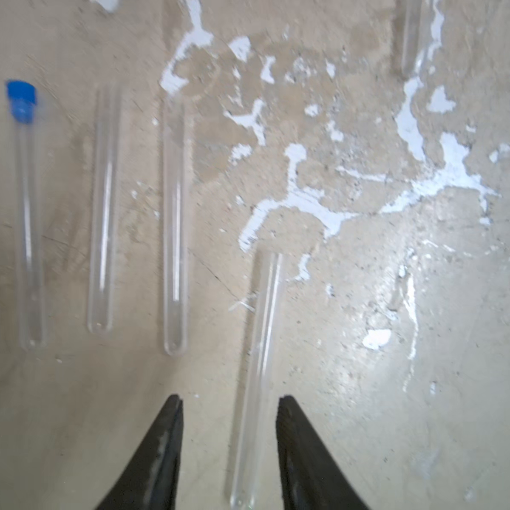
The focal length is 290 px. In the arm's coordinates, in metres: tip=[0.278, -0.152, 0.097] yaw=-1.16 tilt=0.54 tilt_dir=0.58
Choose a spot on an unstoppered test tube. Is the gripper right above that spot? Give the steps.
Unstoppered test tube: at (258, 353)
Spot straight below the gripper: (243, 345)
Error right in the picture ≈ 0.009 m
Error up in the picture ≈ -0.004 m
Picture right, in the arm's axes = (cos(yaw), sin(yaw)) = (cos(-1.16), sin(-1.16)) = (0.399, -0.917)
Picture up, in the arm's axes = (-sin(yaw), cos(yaw)) = (0.917, 0.399)
Move = error right × picture right + error up × picture up = 0.009 × (0.399, -0.917) + (-0.004) × (0.917, 0.399) = (0.000, -0.010) m
Goal = tip + move = (0.278, -0.152) + (0.000, -0.010) = (0.278, -0.162) m
Length of the move = √(0.000² + (-0.010)²) = 0.010 m
Lined up (within 0.02 m)? 0.010 < 0.02, so yes
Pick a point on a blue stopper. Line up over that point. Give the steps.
Blue stopper: at (20, 99)
Spot straight below the gripper: (243, 345)
Error right in the picture ≈ -0.139 m
Error up in the picture ≈ 0.146 m
Picture right, in the arm's axes = (cos(yaw), sin(yaw)) = (cos(-1.16), sin(-1.16)) = (0.399, -0.917)
Picture up, in the arm's axes = (-sin(yaw), cos(yaw)) = (0.917, 0.399)
Move = error right × picture right + error up × picture up = -0.139 × (0.399, -0.917) + 0.146 × (0.917, 0.399) = (0.078, 0.186) m
Goal = tip + move = (0.278, -0.152) + (0.078, 0.186) = (0.356, 0.034) m
Length of the move = √(0.078² + 0.186²) = 0.202 m
Already lined up (within 0.02 m)? 0.202 ≥ 0.02, so no
